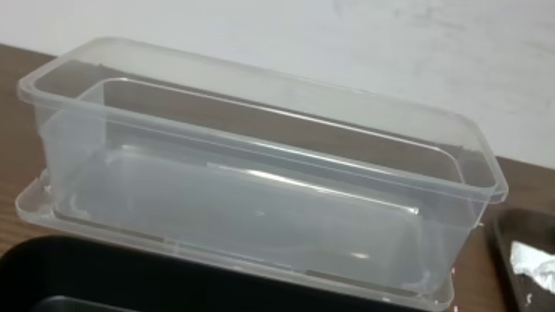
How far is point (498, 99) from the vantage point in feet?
1.89

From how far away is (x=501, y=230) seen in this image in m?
0.43

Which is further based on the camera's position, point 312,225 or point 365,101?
point 365,101

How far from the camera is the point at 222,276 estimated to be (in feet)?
0.92

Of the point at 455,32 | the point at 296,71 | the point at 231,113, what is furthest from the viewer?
the point at 296,71

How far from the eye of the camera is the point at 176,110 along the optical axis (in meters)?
0.43

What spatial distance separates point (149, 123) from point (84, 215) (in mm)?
105

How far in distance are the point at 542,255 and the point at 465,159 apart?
120 millimetres

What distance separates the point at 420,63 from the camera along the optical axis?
57.0 centimetres

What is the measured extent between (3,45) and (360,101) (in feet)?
1.55

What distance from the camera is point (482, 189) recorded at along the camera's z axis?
0.29m

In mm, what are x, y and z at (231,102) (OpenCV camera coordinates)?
(-38, -45, 423)

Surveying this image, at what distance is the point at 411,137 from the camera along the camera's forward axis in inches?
15.64

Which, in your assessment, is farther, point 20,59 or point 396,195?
point 20,59

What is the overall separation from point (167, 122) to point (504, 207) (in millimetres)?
361

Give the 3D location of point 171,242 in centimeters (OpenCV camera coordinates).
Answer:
(-7.6, 6.3, 35.6)

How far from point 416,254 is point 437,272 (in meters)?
0.02

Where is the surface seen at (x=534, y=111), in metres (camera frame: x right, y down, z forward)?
(0.311, -0.054, 0.575)

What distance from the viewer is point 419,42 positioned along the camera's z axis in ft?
1.84

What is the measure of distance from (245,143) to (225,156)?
22 millimetres

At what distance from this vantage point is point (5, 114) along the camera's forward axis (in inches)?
19.09

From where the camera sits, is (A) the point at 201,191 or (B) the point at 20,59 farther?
(B) the point at 20,59

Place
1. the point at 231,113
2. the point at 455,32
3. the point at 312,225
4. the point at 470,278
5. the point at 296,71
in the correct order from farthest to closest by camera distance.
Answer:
the point at 296,71 → the point at 455,32 → the point at 231,113 → the point at 470,278 → the point at 312,225
